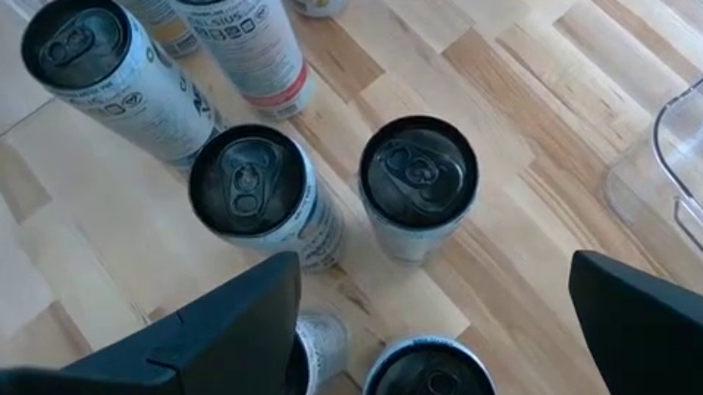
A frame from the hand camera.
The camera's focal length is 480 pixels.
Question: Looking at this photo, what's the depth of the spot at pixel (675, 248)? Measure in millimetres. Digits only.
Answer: 337

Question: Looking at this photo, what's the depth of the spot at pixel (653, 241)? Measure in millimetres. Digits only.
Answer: 340

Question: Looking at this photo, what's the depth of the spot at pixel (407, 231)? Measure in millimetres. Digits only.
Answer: 210

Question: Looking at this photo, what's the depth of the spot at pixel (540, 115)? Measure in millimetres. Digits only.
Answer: 372

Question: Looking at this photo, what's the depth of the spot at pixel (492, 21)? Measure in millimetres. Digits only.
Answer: 395

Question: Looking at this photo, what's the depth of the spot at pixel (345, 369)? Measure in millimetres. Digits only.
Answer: 346

